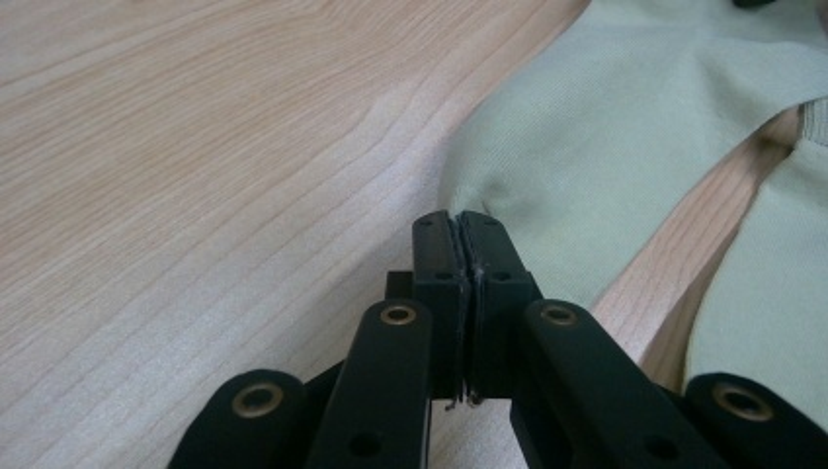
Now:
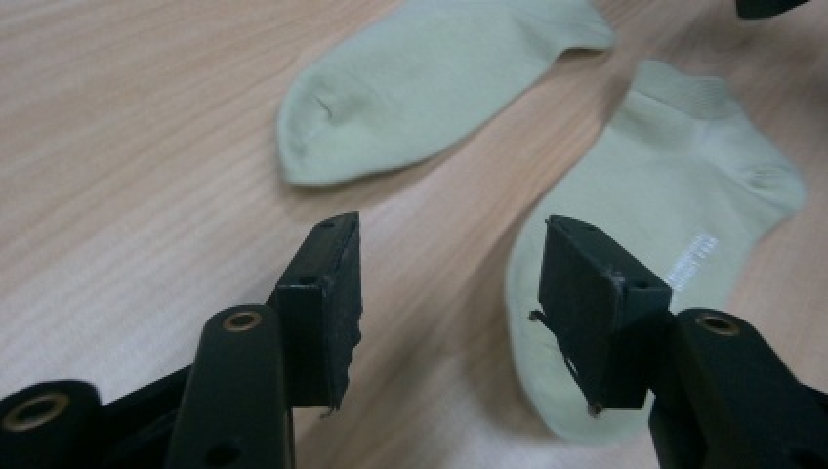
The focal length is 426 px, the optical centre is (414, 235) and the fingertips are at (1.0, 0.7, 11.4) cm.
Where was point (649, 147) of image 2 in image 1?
[826, 213]
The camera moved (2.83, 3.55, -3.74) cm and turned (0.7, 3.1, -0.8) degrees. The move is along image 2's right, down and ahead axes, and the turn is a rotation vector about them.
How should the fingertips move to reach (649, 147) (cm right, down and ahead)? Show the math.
Match in image 1: (826, 213)
Lens distortion: small
Corrected for the turn = (826, 213) rotated by (-0.7, -3.1, 0.8) degrees = (784, 224)
Parallax in x = 784 - 649 = 135 px
Pixels from centre = 784 - 414 = 370 px
Depth = (focal length * move right - pixels from centre * move ahead) / parallax = (426 * 2.83 - 370 * (-3.74)) / 135 = (1205.58 - (-1383.8)) / 135 = 2589.38 / 135 = 19.2 cm
Right of the camera = (x - centre x) * depth / focal length = (649 - 414) * 19.2 / 426 = 10.6 cm
Down from the camera = (y - centre y) * depth / focal length = (147 - 235) * 19.2 / 426 = -4.0 cm
From the fingertips = (right, down, depth) - fingertips = (10.6, -4.0, 19.2) - (1.0, 0.7, 11.4) = (9.6, -4.7, 7.8) cm
If I closed now, would that point be between the fingertips? no
